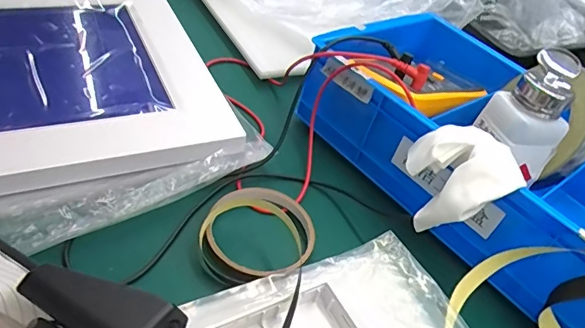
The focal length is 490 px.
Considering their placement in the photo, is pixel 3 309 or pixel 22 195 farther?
pixel 22 195

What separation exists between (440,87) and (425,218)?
0.163m

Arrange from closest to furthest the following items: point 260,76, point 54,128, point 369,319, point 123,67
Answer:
1. point 369,319
2. point 54,128
3. point 123,67
4. point 260,76

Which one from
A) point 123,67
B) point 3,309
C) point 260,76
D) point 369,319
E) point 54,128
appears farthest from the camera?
point 260,76

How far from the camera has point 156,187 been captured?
14.66 inches

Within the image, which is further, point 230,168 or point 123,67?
point 123,67

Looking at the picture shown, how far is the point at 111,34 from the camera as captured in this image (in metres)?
0.500

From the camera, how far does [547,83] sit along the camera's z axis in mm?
386

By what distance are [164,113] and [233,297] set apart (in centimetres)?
19.1

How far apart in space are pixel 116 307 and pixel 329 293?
16.5 centimetres

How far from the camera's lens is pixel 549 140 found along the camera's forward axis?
1.271 ft

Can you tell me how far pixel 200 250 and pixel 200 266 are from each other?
1.2 cm

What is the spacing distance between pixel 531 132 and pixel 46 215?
36.6 centimetres

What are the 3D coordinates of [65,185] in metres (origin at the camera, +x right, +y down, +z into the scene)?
(-0.173, 0.017, 0.367)

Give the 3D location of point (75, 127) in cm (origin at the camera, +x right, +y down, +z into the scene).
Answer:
(-17.7, -3.0, 39.3)

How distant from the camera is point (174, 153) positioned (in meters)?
0.400

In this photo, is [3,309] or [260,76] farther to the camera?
[260,76]

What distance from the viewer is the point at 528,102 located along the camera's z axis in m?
0.382

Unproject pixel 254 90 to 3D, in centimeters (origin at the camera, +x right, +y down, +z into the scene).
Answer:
(-4.2, -8.0, 52.9)

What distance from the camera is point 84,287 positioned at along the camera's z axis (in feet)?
0.663

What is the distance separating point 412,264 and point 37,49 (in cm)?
40.0

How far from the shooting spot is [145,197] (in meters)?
0.366

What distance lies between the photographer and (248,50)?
0.539 meters
